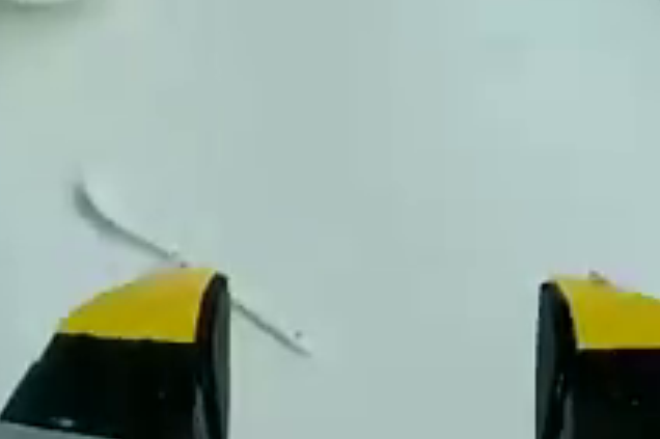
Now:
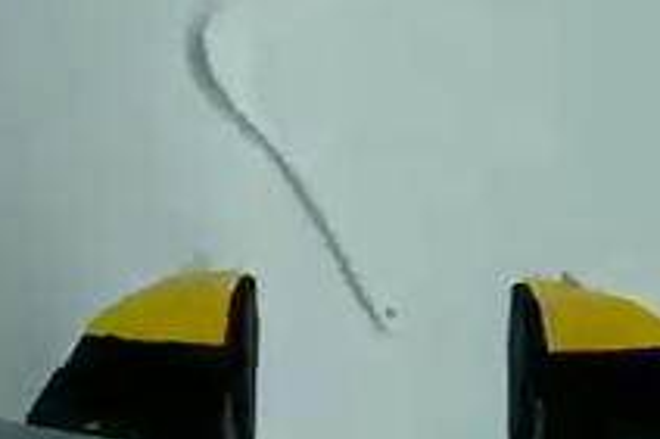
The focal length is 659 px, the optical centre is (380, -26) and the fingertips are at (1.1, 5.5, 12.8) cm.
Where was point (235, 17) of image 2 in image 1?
[98, 177]
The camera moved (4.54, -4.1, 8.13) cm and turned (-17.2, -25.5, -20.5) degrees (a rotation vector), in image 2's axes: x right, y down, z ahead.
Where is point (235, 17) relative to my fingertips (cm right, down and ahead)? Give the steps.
Match in image 1: (98, 177)
Lens distortion: too large to triangulate
Depth ≈ 23.7 cm
Right of the camera = (x - centre x) * depth / focal length = (235 - 380) * 23.7 / 659 = -5.2 cm
Down from the camera = (y - centre y) * depth / focal length = (17 - (-26)) * 23.7 / 659 = 1.5 cm
From the fingertips = (right, down, depth) - fingertips = (-5.2, 1.5, 23.7) - (1.1, 5.5, 12.8) = (-6.3, -4.0, 10.9) cm
Between the fingers? no
